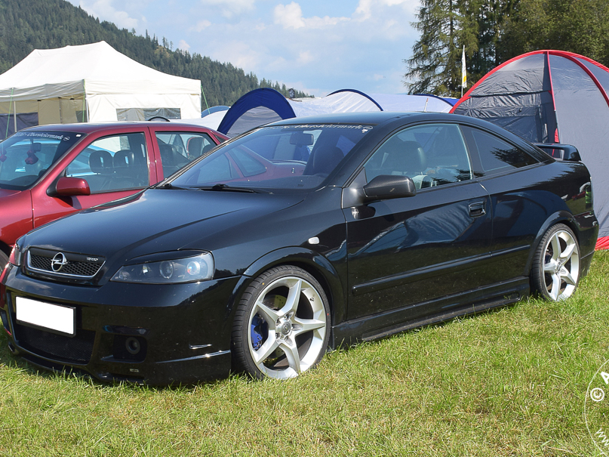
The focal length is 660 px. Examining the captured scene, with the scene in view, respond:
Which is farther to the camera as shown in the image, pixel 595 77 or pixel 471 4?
pixel 471 4

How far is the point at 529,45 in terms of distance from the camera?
156ft

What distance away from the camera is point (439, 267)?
4.05 meters

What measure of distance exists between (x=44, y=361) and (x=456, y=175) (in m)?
2.68

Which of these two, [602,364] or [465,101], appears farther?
[465,101]

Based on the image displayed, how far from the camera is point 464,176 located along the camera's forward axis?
4.35 meters

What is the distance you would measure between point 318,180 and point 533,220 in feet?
5.84

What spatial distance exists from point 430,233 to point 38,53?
21.2 meters

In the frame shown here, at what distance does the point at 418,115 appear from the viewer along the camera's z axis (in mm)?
4366

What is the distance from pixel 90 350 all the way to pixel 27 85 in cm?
1824

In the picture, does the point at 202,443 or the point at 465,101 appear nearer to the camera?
the point at 202,443

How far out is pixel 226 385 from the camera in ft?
10.7

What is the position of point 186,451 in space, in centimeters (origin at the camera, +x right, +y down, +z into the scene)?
(-47, 89, 270)

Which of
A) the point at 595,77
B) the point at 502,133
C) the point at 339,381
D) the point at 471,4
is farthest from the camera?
the point at 471,4

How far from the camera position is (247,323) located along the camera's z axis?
3250 mm

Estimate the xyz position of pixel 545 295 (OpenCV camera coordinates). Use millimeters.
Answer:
(1742, 486, 4779)

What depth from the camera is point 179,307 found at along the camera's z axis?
10.1 feet

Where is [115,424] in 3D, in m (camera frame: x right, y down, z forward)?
(-0.82, 0.85, 2.94)

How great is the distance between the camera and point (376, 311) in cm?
380

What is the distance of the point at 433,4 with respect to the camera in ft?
159

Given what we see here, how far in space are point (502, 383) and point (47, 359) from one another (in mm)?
2294

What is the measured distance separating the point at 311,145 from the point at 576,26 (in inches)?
1856

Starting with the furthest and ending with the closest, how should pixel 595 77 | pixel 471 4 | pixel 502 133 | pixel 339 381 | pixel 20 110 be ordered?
1. pixel 471 4
2. pixel 20 110
3. pixel 595 77
4. pixel 502 133
5. pixel 339 381
